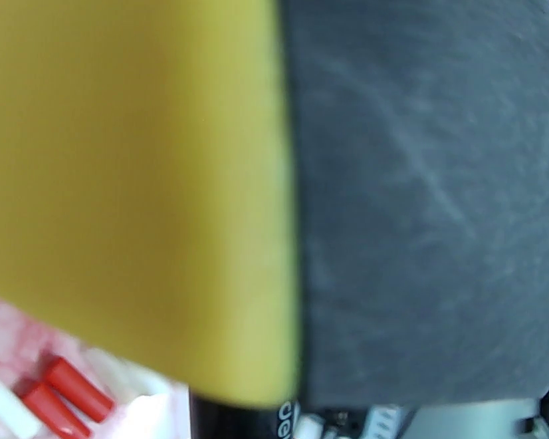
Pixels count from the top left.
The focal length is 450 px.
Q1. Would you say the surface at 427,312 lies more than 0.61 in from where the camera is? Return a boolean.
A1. True

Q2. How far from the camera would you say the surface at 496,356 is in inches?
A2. 1.2

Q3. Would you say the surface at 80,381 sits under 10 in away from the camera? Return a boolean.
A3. True

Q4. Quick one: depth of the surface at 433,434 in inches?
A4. 15.8

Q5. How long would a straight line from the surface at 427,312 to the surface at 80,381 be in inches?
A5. 8.3

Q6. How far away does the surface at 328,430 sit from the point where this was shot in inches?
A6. 12.2

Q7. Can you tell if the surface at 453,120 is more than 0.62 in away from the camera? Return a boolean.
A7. True

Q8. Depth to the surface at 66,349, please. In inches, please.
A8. 8.2

